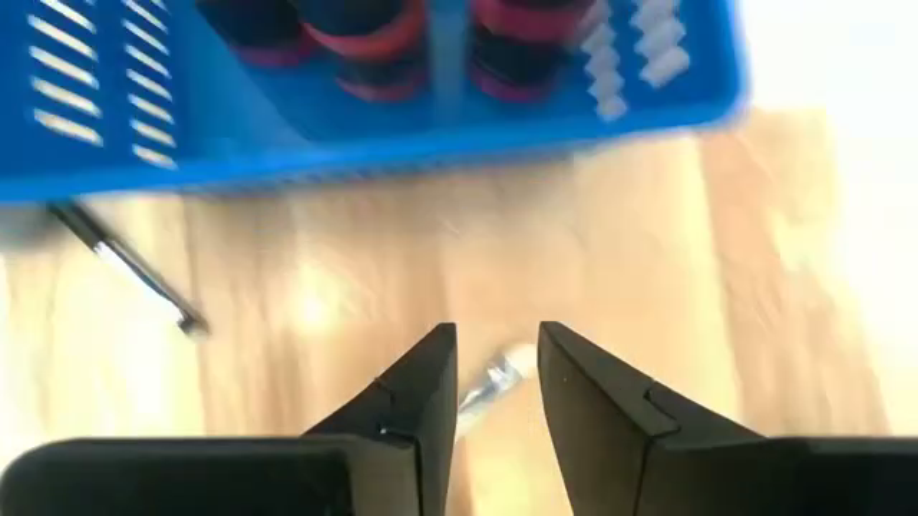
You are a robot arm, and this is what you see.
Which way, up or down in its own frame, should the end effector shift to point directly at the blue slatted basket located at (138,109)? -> up
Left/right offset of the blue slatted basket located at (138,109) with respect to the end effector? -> 3.8 inches left
